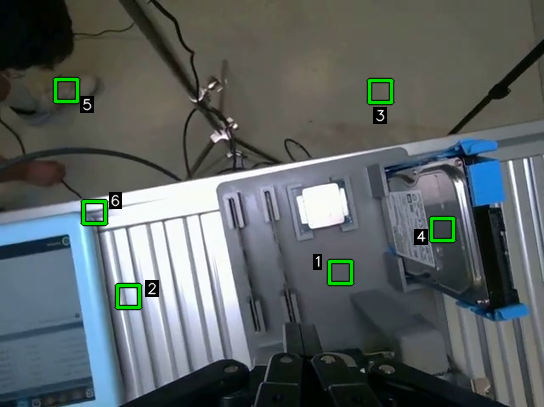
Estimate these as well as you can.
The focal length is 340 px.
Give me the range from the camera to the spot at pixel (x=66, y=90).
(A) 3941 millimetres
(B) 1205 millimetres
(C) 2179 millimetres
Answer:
B
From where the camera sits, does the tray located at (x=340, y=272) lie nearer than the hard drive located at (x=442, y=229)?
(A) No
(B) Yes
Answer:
A
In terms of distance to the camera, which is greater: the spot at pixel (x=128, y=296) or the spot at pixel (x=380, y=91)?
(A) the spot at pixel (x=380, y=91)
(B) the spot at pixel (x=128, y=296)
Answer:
A
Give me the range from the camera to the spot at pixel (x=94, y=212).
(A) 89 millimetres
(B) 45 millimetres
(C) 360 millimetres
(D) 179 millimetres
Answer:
C
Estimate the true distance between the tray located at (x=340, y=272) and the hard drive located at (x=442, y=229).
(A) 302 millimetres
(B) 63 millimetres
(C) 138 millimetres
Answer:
C
